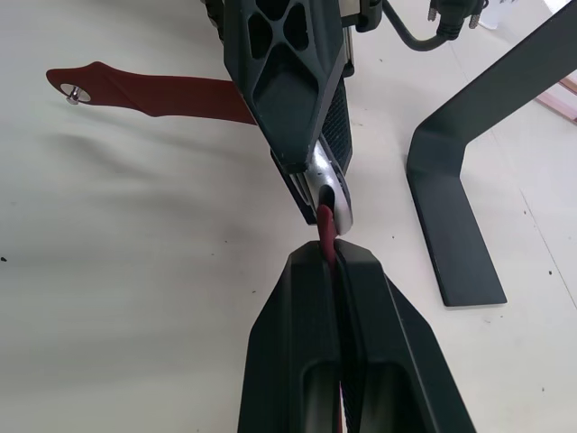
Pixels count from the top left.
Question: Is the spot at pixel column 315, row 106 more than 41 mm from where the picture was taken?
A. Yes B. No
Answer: A

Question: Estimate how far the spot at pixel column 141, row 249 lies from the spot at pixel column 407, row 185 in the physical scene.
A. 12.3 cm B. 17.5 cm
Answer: B

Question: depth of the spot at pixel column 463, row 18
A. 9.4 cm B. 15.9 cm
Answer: B

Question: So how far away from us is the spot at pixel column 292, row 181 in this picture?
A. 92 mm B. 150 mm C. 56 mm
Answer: A

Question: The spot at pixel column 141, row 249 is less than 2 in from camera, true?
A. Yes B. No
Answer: B

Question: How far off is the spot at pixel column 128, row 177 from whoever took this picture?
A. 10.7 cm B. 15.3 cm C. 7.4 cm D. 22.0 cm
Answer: B

